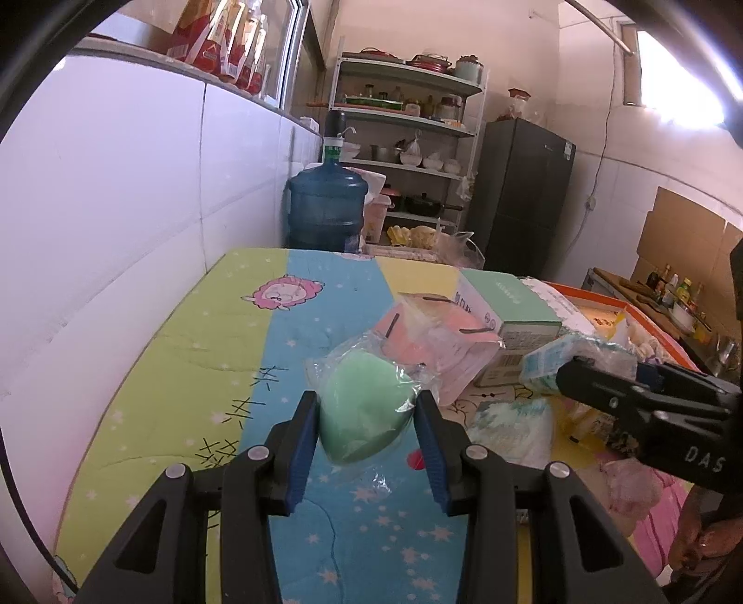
Left/right direction to push the cartoon-printed cloth at 220,374 to the green sponge at 362,395: right.
Pushing the green sponge at 362,395 to the cartoon-printed cloth at 220,374 moves it, in depth from the camera, farther
